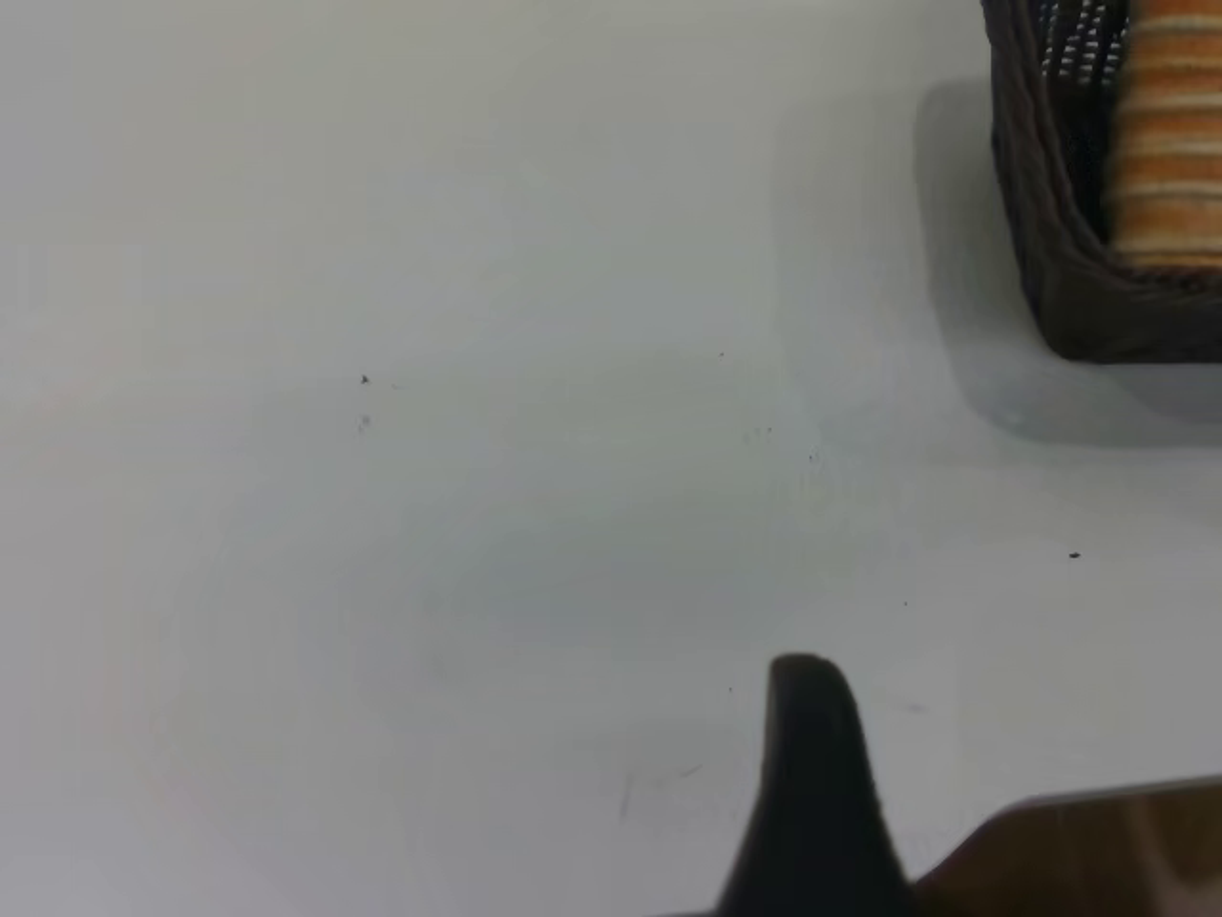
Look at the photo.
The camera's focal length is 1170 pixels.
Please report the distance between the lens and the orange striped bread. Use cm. 45.3 centimetres
